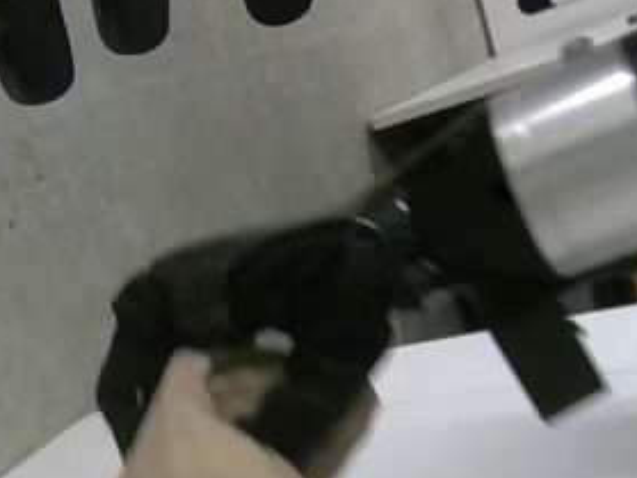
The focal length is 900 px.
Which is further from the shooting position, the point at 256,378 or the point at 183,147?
the point at 183,147

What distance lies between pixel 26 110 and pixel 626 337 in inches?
25.59

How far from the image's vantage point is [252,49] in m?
1.427

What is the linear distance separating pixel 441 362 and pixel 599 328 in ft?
0.394

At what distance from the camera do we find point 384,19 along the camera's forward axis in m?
1.981

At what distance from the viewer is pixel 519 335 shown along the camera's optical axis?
29.2 centimetres

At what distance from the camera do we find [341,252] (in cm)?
29.0

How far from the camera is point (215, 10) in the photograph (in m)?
1.353

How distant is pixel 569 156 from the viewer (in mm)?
272

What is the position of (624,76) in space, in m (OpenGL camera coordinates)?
(0.090, 0.047, -0.273)

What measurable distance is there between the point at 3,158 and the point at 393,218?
711 mm

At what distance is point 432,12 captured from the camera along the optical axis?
2291mm

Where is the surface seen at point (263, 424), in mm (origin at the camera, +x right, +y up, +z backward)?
(-18, -62, -297)

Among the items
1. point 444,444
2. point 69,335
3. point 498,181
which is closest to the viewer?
point 498,181

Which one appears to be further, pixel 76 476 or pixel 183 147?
pixel 183 147

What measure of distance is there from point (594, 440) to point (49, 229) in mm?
639

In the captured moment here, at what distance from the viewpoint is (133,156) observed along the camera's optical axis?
1103 millimetres

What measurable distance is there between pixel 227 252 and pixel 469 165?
8.7 cm

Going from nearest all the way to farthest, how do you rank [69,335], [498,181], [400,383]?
1. [498,181]
2. [400,383]
3. [69,335]

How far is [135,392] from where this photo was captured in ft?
1.077

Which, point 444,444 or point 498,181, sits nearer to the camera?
point 498,181

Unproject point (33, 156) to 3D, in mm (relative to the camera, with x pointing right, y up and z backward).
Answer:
(-299, 84, -952)

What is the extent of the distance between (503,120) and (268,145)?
1.140 metres
